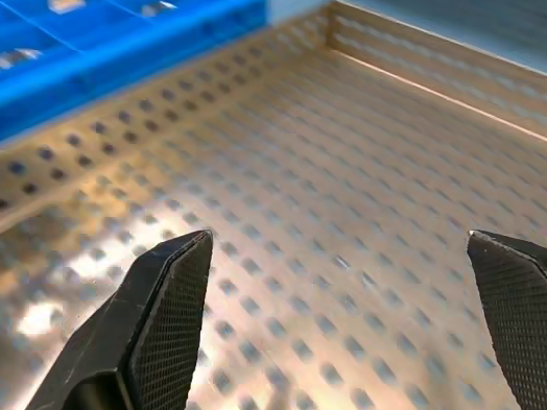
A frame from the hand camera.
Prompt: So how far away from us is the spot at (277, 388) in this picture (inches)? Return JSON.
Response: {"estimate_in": 6.3}

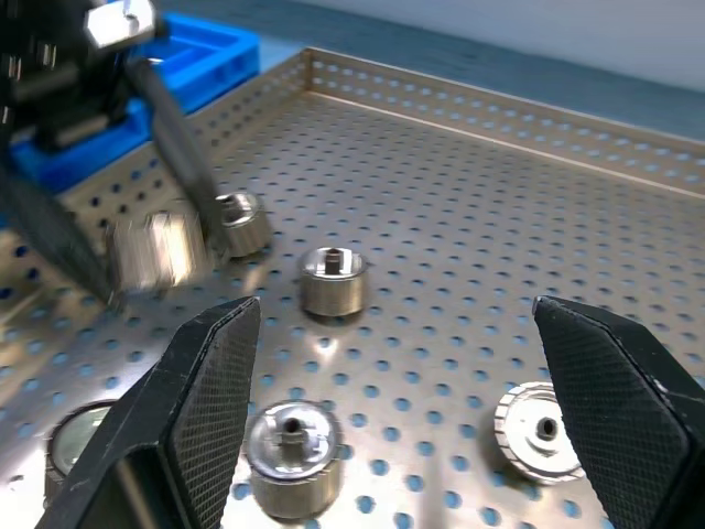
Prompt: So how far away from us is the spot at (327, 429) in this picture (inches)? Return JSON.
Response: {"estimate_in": 6.4}

